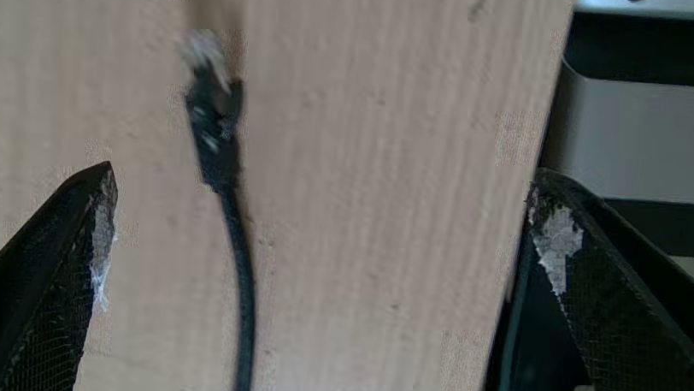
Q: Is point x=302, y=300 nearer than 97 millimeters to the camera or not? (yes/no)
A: no
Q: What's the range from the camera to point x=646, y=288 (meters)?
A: Estimated at 0.087 meters.
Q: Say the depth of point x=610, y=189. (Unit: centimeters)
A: It's roughly 25.8 centimeters from the lens.
